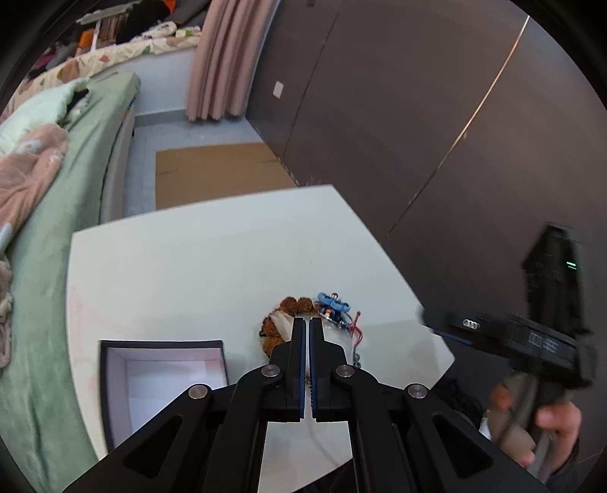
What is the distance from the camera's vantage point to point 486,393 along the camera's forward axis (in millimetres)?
490

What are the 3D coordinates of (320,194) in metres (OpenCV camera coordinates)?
(0.025, -0.117, 0.383)

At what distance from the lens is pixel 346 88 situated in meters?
0.691

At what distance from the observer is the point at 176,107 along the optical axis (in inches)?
45.54

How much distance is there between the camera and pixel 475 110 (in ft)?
1.223

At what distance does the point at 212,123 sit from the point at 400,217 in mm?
1399

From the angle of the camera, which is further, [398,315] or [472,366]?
[472,366]

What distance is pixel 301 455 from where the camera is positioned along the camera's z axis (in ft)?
0.525

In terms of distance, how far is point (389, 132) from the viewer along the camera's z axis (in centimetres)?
62.0

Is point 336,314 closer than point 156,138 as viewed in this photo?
Yes

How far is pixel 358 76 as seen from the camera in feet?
2.051

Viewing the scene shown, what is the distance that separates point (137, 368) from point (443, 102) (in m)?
0.799

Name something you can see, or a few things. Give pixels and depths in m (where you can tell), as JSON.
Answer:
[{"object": "green cover", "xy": [76, 190]}, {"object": "white table", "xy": [190, 266], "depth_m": 0.240}, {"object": "open black box", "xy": [163, 376], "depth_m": 0.165}, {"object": "dark wardrobe wall", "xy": [417, 114], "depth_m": 0.517}]

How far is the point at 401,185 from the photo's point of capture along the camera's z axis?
65.0 centimetres

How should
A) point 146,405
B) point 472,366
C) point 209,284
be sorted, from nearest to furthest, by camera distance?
point 146,405, point 209,284, point 472,366

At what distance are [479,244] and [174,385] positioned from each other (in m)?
0.671

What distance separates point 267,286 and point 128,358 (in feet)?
0.551

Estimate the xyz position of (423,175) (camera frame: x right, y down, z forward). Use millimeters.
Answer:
(339, -254, 574)
